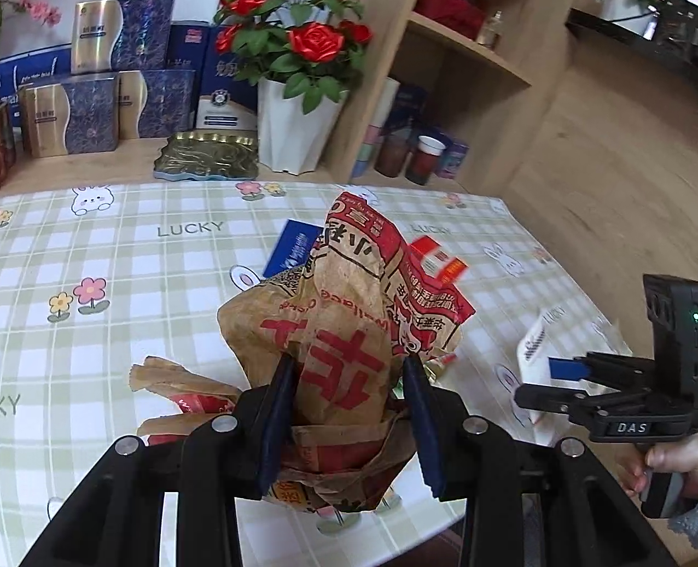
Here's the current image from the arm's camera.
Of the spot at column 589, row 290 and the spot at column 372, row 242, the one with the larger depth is the spot at column 589, row 290.
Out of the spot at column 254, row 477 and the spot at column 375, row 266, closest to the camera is the spot at column 254, row 477.
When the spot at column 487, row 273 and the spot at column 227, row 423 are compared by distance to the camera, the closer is the spot at column 227, row 423.
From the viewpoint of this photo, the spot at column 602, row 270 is 66.9 cm away.
